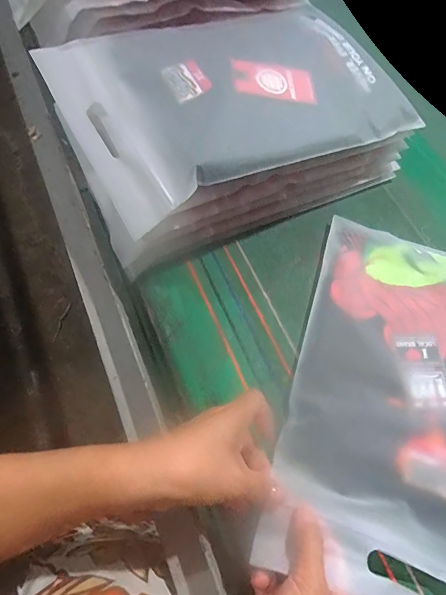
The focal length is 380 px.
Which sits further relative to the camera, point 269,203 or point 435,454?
point 269,203

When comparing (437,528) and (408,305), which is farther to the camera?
(408,305)

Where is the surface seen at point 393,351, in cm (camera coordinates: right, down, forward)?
(17.2, 5.4, 38.0)

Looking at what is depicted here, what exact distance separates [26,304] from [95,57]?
107.1 centimetres

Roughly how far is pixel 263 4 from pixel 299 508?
1.981ft

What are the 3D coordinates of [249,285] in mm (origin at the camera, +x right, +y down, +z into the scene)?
(30, -14, 415)

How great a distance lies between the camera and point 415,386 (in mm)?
363

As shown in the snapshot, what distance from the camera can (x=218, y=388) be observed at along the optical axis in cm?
37.5

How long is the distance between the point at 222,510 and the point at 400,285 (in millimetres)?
294

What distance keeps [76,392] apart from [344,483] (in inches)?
41.22

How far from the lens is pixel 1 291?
1.284m

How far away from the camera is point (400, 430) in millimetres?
344

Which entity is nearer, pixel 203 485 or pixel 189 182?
pixel 203 485

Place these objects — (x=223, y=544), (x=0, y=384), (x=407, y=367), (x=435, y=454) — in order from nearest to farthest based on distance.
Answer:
(x=223, y=544)
(x=435, y=454)
(x=407, y=367)
(x=0, y=384)

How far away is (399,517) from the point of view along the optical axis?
0.312 meters

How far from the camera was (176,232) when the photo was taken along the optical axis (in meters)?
0.387

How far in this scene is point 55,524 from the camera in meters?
0.237

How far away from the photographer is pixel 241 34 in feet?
1.452

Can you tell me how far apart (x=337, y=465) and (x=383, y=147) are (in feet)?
1.172

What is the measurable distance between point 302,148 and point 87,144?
233 millimetres

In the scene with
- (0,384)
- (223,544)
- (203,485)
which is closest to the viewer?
(203,485)

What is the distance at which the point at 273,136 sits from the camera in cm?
37.8

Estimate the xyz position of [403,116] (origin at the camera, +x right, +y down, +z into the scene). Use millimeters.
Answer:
(208, -208, 437)
